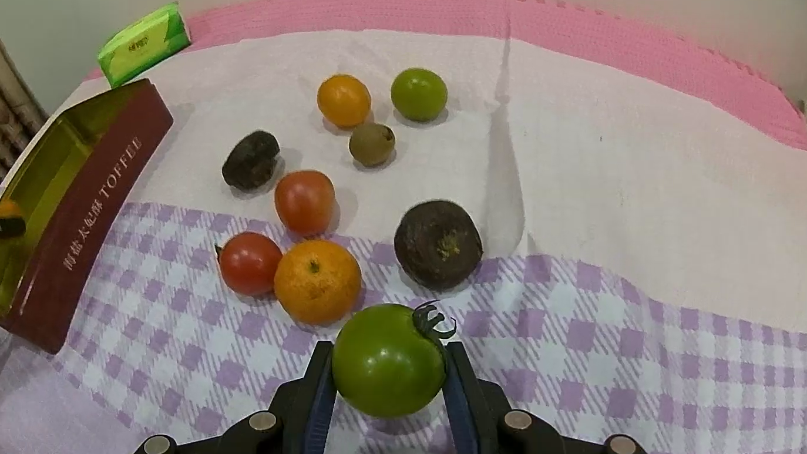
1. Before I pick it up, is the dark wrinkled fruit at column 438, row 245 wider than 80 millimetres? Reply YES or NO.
NO.
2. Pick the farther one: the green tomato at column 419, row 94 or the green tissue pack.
The green tissue pack.
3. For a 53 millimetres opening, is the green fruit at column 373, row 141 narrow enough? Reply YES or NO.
YES.
